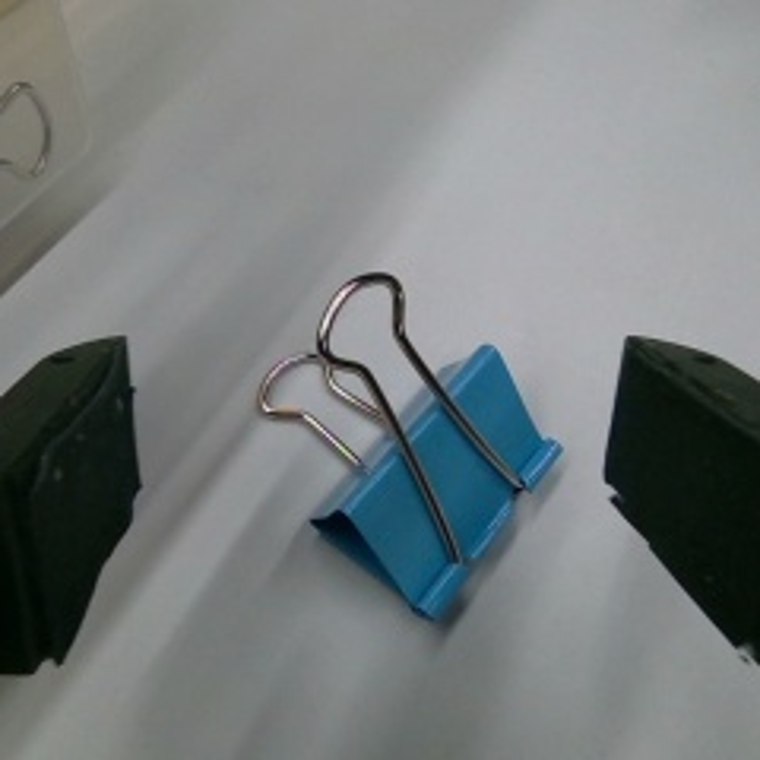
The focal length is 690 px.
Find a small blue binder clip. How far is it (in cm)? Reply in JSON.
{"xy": [416, 520], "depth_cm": 11.4}
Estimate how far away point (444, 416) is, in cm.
11.7
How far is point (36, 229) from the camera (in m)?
0.16
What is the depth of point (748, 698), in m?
0.12
